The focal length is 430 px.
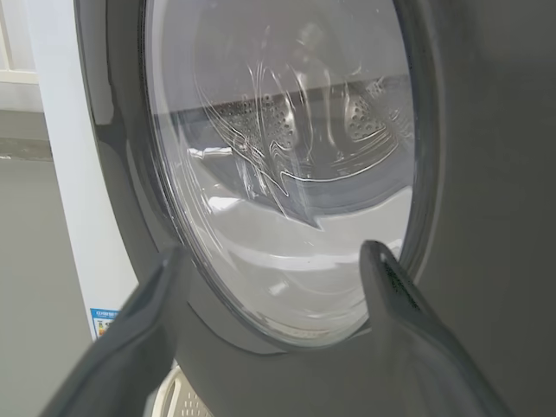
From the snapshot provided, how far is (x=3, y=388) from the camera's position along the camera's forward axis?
0.615 m

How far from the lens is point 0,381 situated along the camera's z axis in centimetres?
62.4

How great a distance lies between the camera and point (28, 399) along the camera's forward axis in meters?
0.603

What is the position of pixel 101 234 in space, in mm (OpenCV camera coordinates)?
(-211, 31, 516)

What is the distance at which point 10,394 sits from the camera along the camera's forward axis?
60.9cm

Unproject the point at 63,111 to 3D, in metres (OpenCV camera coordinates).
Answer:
(-0.225, -0.101, 0.444)

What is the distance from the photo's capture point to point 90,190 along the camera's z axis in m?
0.487

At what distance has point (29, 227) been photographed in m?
0.961

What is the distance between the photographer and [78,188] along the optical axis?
0.488 metres

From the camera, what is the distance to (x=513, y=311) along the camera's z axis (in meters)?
0.119

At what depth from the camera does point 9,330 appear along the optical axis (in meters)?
0.704
